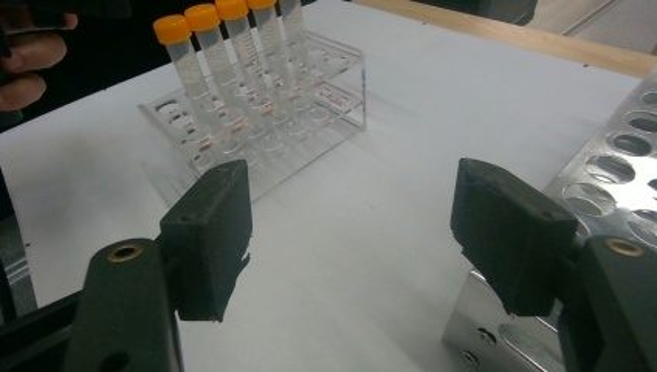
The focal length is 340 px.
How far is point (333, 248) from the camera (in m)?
0.226
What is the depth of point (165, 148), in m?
0.324
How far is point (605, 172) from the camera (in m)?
0.149
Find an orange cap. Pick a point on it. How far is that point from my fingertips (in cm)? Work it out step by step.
Where the fingertips would meet: pixel (354, 205), depth ≈ 11.2 cm
Orange cap: pixel (169, 27), depth ≈ 20.9 cm
Forward = object depth - fingertip depth = 20.9 - 11.2 = 9.7 cm
Right of the fingertips ≈ -10.8 cm
Down from the fingertips ≈ -10.6 cm
Straight-line distance = sqrt(forward^2 + right^2 + down^2) = sqrt(9.7^2 + (-10.8)^2 + (-10.6)^2) = 18.0 cm
